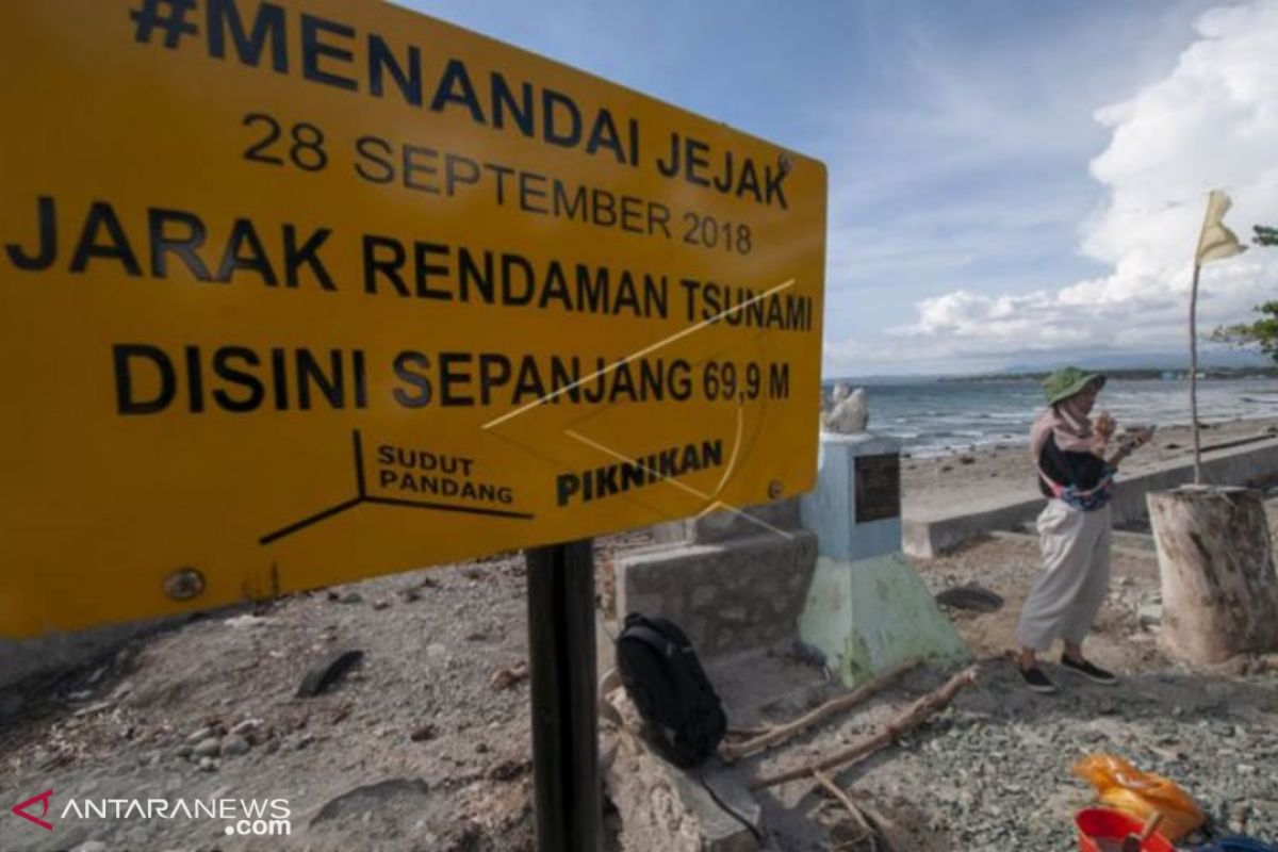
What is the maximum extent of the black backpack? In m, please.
About 0.55 metres.

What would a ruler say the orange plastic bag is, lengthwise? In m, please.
About 0.42 metres.

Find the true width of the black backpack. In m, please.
About 0.26 metres.

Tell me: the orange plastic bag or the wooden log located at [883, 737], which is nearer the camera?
The orange plastic bag.

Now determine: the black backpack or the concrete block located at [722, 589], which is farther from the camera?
The concrete block.

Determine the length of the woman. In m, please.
About 1.35 metres.

